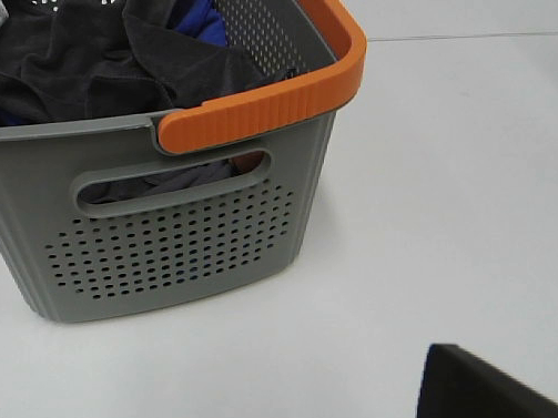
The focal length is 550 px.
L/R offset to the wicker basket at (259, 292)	No wicker basket in view.
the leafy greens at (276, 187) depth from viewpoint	Leafy greens not found.
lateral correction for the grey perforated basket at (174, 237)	Left: 0.017 m.
